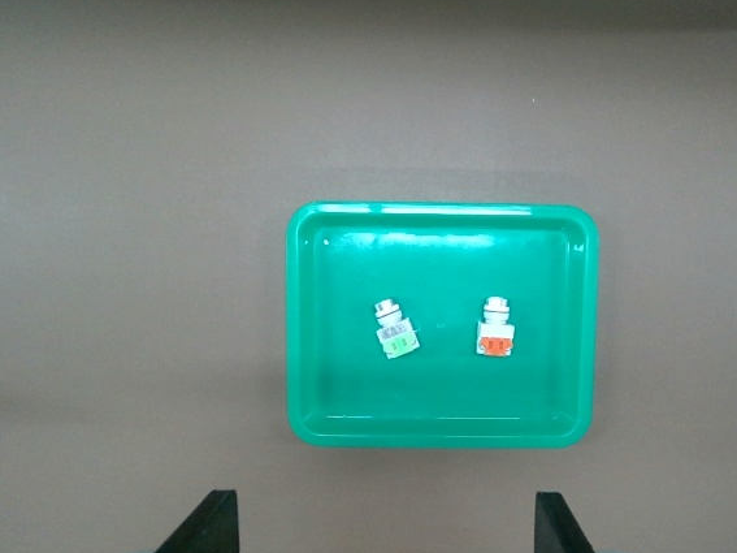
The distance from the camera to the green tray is 56.0 centimeters.
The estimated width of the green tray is 32.8 centimeters.
